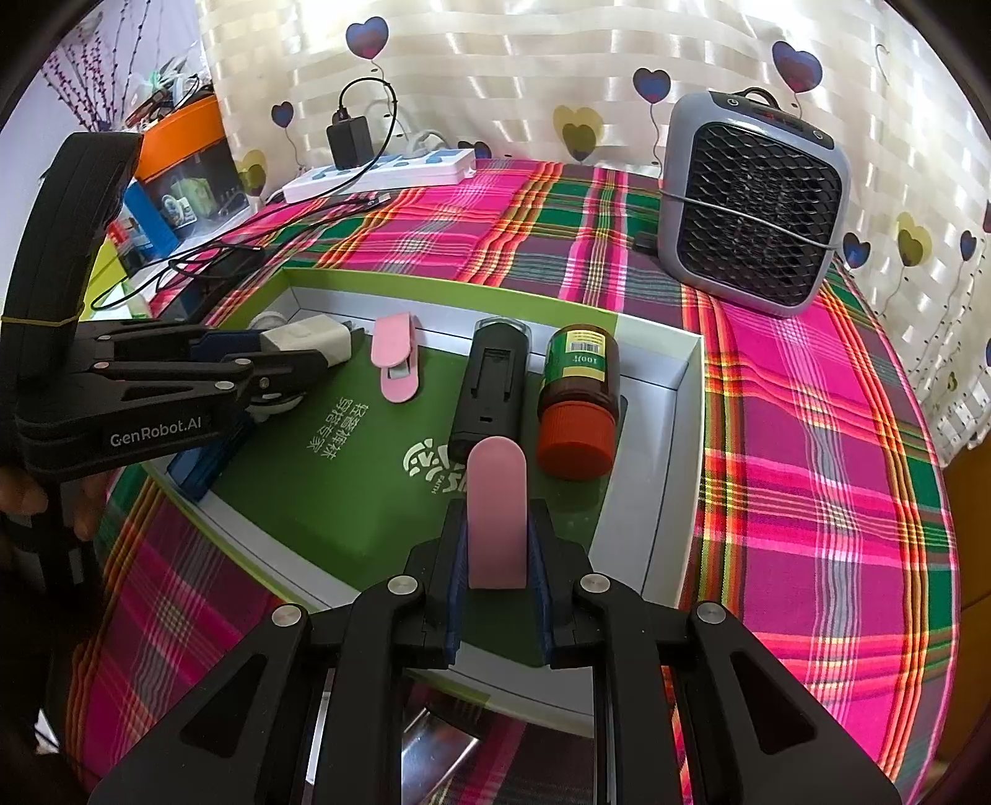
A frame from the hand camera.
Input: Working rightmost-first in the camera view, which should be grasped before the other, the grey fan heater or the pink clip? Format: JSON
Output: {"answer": "the grey fan heater"}
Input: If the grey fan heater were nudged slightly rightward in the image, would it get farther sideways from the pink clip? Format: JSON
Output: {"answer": "yes"}
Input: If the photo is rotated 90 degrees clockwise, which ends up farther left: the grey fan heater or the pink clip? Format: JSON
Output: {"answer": "the pink clip"}
